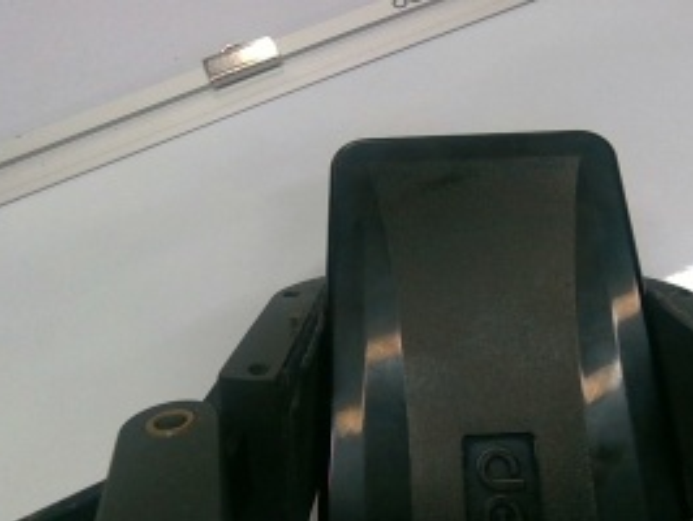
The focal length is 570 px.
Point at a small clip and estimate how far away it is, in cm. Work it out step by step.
Position in the image: (243, 61)
Opposite edges: (206, 74), (276, 47)
Apparent size = sqrt((276 - 206)^2 + (74 - 47)^2) = 75 px
Physical size ≈ 1.9 cm
Depth = focal length * physical size / apparent size = 570 * 1.9 / 75 = 14.4 cm
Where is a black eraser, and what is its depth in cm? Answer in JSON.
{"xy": [480, 392], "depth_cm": 7.9}
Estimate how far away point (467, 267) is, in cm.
8.7
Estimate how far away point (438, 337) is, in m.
0.082
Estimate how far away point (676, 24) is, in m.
0.148
